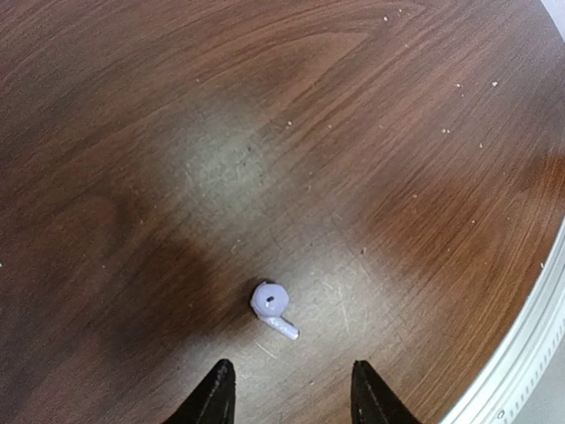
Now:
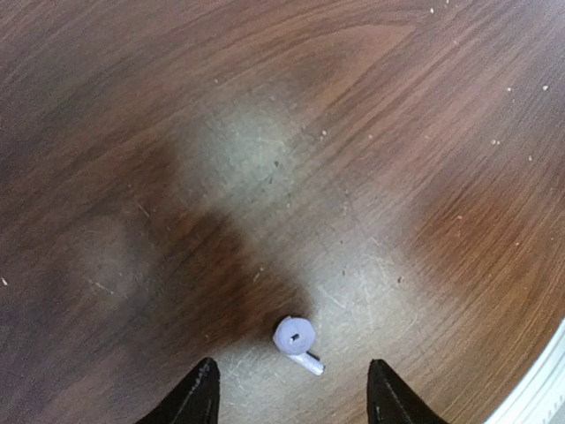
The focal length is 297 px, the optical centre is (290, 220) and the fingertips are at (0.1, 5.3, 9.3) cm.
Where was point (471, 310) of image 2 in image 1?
[434, 282]
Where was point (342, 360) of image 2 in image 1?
[316, 327]
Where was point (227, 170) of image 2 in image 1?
[207, 155]
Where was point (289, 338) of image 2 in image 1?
[265, 301]
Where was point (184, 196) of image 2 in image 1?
[170, 177]
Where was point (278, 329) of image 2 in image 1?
[254, 294]
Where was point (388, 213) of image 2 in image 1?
[348, 191]
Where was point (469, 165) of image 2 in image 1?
[421, 151]
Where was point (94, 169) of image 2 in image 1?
[89, 155]
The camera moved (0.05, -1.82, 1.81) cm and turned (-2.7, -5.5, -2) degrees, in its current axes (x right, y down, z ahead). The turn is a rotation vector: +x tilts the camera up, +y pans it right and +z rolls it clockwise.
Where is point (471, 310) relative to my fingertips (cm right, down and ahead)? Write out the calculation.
In image 1: (434, 282)
Lens distortion: too large to triangulate
Depth by eye ~ 15.0 cm
Right of the camera ~ 10.9 cm
Down from the camera ~ 5.4 cm
From the fingertips = (right, down, depth) - fingertips = (10.9, 5.4, 15.0) - (0.1, 5.3, 9.3) = (10.8, 0.1, 5.7) cm
Is that point where the fingertips would close? no
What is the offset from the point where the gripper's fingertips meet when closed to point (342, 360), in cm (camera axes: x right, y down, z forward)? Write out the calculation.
In image 1: (316, 327)
Lens distortion: too large to triangulate
Depth by eye ~ 13.3 cm
Right of the camera ~ 2.6 cm
Down from the camera ~ 6.8 cm
From the fingertips = (right, down, depth) - fingertips = (2.6, 6.8, 13.3) - (0.1, 5.3, 9.3) = (2.5, 1.5, 4.0) cm
Is that point where the fingertips would close? no
